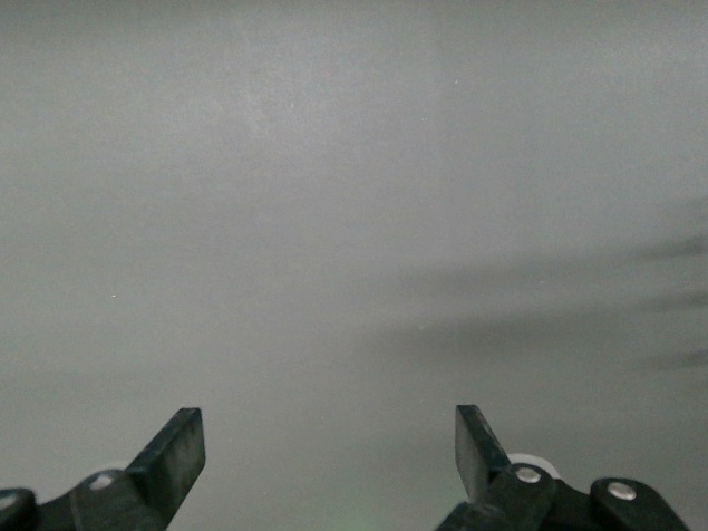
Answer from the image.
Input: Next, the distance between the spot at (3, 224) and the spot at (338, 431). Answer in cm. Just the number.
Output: 51.0
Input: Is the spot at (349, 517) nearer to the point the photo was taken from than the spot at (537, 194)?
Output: no
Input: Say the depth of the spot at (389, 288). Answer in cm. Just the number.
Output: 54.2
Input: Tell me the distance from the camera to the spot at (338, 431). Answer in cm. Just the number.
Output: 58.9
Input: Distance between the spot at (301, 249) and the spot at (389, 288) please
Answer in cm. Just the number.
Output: 12.0
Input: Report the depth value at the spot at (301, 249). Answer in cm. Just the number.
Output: 53.7
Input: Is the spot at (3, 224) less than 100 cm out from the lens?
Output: yes
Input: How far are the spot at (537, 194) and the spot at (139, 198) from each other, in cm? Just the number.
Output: 48.3
